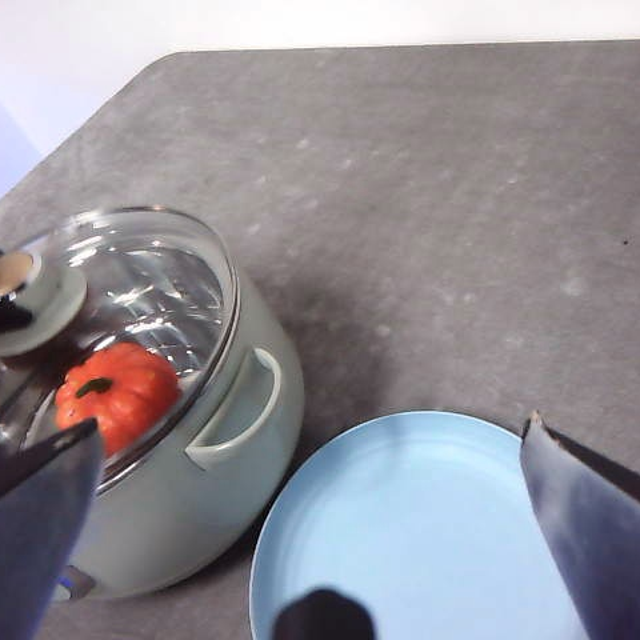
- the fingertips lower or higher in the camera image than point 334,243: lower
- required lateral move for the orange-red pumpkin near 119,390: left
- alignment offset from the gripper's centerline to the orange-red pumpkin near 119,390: left by 12.4 cm and down by 11.0 cm
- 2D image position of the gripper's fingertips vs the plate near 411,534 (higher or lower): higher
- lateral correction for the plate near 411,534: right
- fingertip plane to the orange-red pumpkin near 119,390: 22.7 cm
